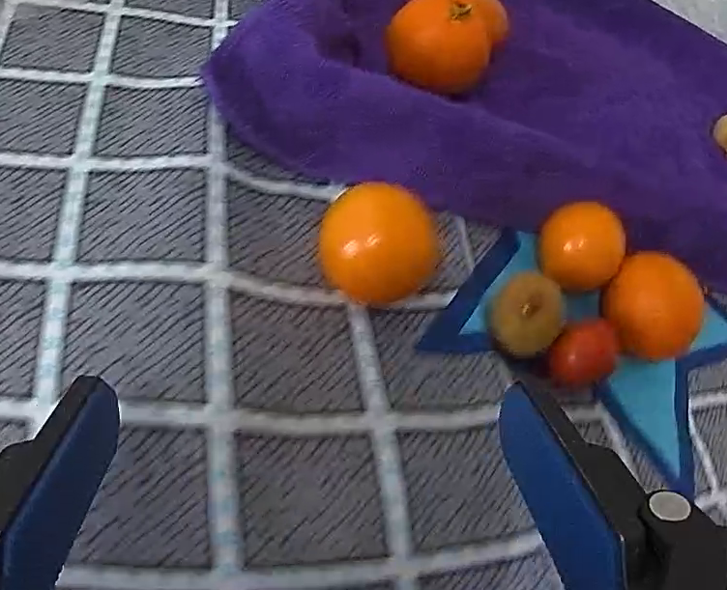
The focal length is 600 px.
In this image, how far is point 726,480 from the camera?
181 millimetres

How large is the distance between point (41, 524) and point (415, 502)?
0.307 feet

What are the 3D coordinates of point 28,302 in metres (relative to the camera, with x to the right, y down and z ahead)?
(-0.085, 0.004, 0.135)

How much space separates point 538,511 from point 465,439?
0.200 feet

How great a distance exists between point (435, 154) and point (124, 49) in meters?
0.118

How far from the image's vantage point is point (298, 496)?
0.442 feet

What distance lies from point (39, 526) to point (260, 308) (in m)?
0.093

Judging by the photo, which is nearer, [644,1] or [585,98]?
[585,98]

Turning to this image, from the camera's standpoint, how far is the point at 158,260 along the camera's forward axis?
15.1cm

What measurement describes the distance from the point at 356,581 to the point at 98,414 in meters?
0.071

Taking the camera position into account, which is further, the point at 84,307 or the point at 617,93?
the point at 617,93

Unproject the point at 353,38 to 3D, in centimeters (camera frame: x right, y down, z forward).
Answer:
(-0.3, -10.0, 21.9)

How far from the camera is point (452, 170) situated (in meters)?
0.188

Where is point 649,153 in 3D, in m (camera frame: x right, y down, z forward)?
(0.146, -0.068, 0.271)

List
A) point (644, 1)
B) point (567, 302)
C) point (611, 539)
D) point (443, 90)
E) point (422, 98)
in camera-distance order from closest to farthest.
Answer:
point (611, 539) < point (422, 98) < point (567, 302) < point (443, 90) < point (644, 1)

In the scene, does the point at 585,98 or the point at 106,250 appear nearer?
the point at 106,250

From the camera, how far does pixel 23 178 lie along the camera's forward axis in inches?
5.98

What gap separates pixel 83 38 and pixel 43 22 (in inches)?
0.73

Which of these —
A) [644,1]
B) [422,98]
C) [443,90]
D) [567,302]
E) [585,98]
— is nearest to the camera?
[422,98]

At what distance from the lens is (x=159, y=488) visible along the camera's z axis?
0.124 meters

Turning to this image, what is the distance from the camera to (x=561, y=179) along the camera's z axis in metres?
0.192

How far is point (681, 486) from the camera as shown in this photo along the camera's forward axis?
0.173 metres

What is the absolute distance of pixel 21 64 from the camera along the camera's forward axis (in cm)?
17.1
